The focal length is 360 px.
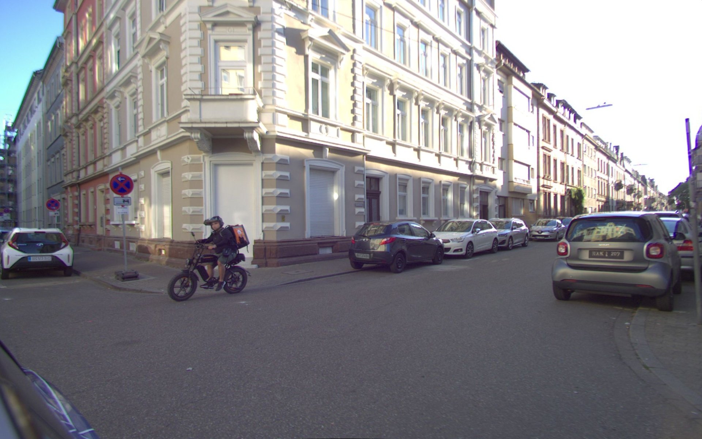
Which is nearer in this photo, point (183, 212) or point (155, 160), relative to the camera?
point (183, 212)

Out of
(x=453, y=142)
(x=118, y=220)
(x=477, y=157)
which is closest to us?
(x=118, y=220)

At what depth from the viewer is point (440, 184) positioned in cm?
1996

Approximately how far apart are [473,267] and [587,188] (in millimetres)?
47132

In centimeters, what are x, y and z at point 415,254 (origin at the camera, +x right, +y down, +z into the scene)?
(205, 103, 1075)

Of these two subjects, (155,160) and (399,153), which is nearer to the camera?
(155,160)

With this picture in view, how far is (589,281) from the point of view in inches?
236

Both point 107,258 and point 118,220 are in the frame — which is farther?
point 118,220

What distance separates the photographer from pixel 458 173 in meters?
21.1

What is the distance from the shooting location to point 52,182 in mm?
32625

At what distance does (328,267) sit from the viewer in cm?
1184

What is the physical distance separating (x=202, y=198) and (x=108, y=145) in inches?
445

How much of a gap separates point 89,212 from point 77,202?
3.00 meters

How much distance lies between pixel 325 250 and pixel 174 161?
6024mm

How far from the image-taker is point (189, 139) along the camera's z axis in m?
11.6

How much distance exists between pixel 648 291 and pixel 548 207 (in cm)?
3351

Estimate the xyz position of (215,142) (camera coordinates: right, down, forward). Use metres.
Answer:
(-4.14, -2.33, 11.64)

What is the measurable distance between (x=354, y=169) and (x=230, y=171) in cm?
491

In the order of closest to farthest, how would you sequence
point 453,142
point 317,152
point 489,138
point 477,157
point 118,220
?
1. point 317,152
2. point 118,220
3. point 453,142
4. point 477,157
5. point 489,138

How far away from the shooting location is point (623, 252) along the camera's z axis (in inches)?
227

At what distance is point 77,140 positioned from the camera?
24318mm

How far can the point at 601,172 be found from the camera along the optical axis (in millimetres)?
57437

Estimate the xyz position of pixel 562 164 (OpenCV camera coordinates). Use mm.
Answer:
(23644, -5691, 39813)
